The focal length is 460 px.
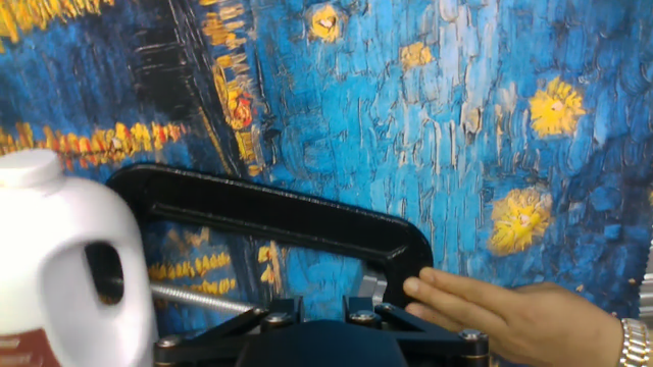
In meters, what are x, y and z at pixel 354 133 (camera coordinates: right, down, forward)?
(0.020, -0.038, 0.375)

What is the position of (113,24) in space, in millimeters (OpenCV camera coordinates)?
(-157, -112, 338)

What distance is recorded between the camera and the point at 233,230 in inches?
15.97

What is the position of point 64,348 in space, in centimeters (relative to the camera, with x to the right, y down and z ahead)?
(-19.0, 12.1, 33.1)

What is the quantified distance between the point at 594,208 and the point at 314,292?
26.1cm

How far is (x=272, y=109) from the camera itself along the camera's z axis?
36.6 centimetres

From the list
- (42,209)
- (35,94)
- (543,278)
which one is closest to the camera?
(42,209)

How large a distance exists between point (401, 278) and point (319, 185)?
113mm

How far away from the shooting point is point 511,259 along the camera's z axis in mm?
426

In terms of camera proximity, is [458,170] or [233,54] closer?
[233,54]

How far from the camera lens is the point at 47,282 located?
0.31 meters

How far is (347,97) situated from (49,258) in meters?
0.24

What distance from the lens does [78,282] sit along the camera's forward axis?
34.3cm

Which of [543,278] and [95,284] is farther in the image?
[543,278]

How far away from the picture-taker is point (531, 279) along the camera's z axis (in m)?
0.43

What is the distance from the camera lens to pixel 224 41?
34.4cm

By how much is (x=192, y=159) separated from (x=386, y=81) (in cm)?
17.0

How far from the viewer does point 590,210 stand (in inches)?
16.06

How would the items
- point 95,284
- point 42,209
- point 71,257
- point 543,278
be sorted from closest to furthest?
point 42,209
point 71,257
point 95,284
point 543,278

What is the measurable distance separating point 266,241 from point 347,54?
6.96 inches

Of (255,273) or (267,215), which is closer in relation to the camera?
(267,215)

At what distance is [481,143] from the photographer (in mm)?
380

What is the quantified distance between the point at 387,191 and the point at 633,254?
0.784ft
